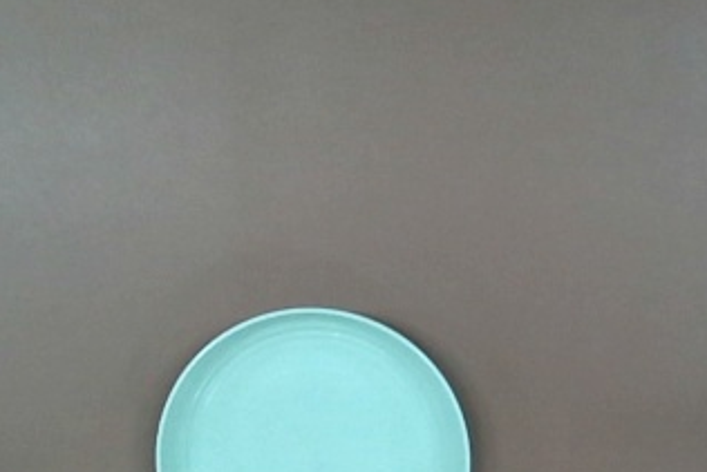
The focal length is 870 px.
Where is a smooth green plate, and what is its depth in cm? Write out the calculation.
Pixel: (314, 446)
Edges: (157, 460), (468, 460)
Apparent span = 468 - 157 = 311 px
True span ~ 19.7 cm
Depth = focal length * true span / apparent span = 870 * 19.7 / 311 = 55.1 cm
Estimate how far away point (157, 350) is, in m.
0.563
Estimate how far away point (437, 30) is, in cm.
52.7
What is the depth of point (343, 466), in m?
0.565
